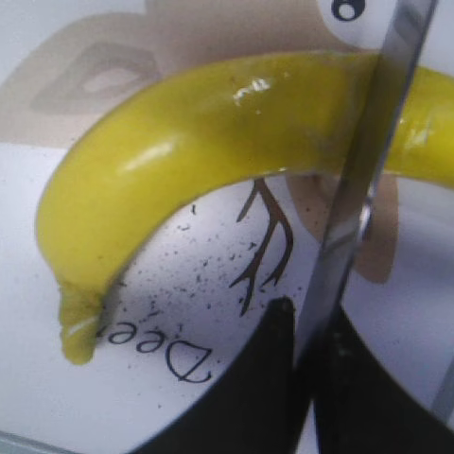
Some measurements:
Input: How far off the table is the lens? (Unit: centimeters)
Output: 15.6
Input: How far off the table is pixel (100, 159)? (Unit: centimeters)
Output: 3.1
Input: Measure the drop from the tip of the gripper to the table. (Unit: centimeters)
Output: 4.4
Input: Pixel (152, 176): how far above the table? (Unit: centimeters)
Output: 3.2
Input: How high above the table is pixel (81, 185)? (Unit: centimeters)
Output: 3.1
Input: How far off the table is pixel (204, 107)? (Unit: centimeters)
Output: 3.0
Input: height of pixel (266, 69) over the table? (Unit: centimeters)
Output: 2.5
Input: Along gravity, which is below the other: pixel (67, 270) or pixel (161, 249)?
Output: pixel (161, 249)
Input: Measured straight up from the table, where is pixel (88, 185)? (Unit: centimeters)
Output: 3.1
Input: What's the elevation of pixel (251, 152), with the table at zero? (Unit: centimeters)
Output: 3.1
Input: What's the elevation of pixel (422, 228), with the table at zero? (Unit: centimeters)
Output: 0.0
